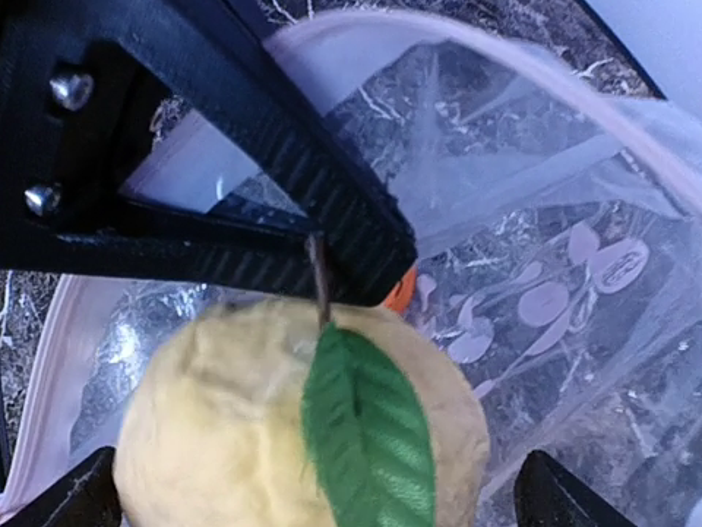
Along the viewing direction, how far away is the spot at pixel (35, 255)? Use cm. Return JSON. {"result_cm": 7.9}
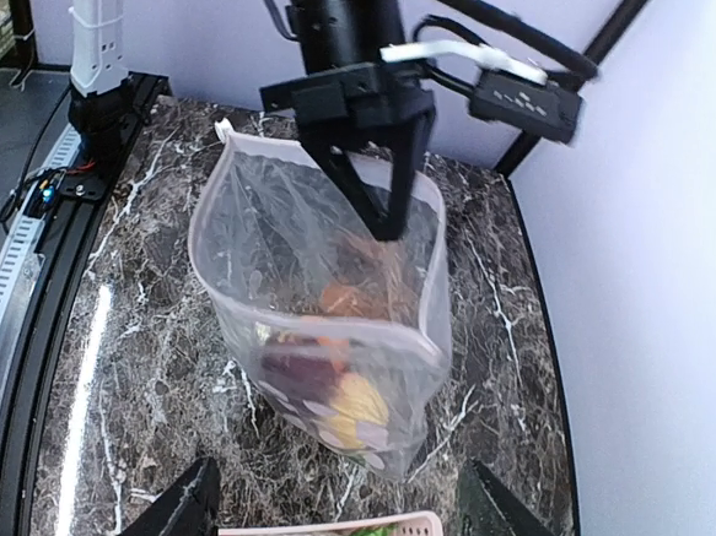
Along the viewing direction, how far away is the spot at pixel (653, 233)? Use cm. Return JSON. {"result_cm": 51.4}
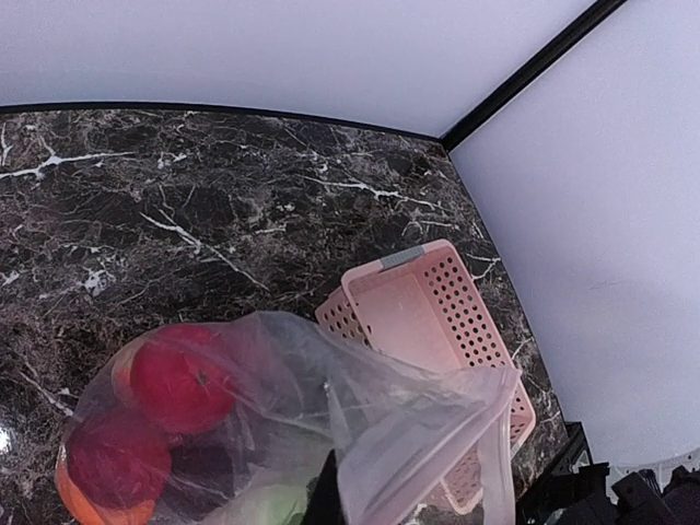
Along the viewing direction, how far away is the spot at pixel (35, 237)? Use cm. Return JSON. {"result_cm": 29.4}
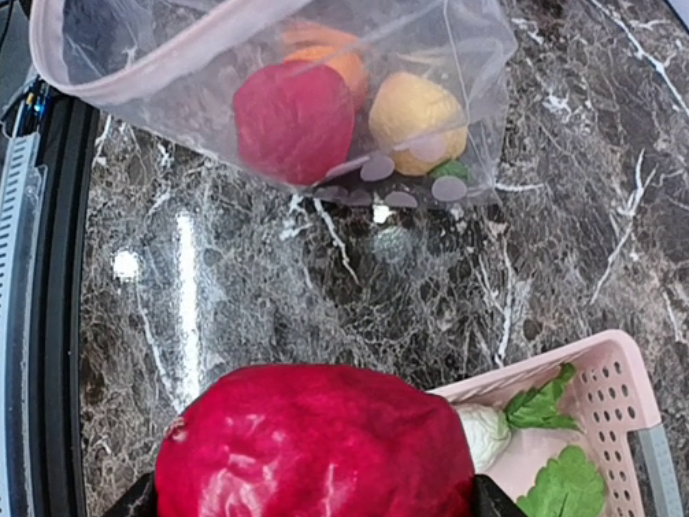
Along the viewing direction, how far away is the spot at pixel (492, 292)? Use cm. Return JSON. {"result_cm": 34.6}
